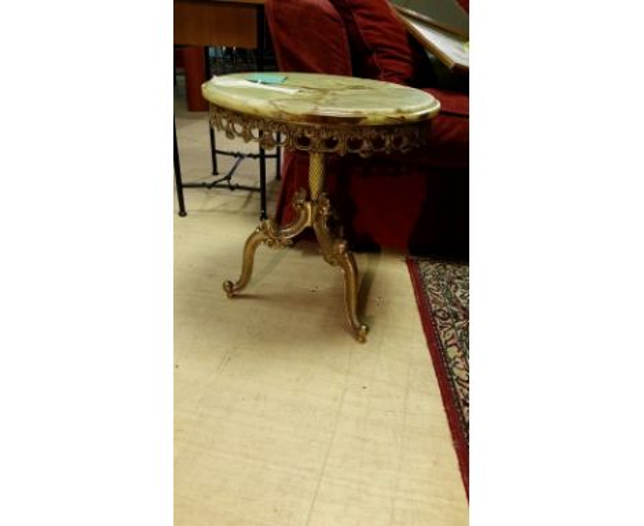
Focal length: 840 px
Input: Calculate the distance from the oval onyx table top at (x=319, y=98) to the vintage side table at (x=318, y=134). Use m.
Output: I'd say 0.098 m.
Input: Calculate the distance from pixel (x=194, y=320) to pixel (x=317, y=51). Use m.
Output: I'd say 0.694 m.
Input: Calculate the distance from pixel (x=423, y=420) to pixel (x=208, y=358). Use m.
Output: I'd say 0.470 m.
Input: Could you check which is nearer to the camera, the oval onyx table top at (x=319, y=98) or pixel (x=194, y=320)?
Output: Closer: the oval onyx table top at (x=319, y=98)
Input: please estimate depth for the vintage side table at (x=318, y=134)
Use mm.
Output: Depth: 1573 mm.
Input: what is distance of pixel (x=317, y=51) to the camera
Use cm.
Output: Looks like 199.0 cm.
